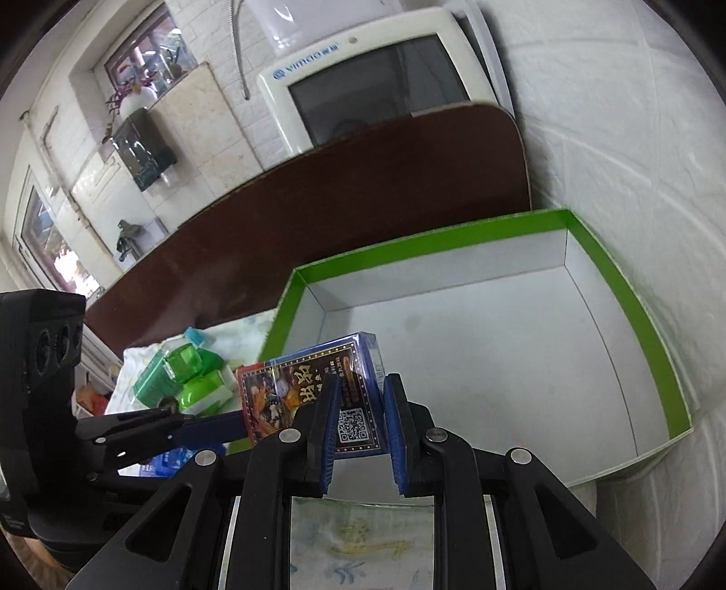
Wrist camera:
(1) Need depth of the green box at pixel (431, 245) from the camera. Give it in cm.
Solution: 23.8 centimetres
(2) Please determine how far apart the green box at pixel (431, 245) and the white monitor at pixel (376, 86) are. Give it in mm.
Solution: 165 millimetres
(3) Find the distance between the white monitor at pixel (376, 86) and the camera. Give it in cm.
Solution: 20.1 centimetres
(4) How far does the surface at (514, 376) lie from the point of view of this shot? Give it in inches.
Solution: 7.2 inches
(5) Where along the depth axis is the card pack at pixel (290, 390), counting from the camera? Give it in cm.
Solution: 13.8 centimetres
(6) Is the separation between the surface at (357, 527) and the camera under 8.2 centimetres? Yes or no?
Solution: No
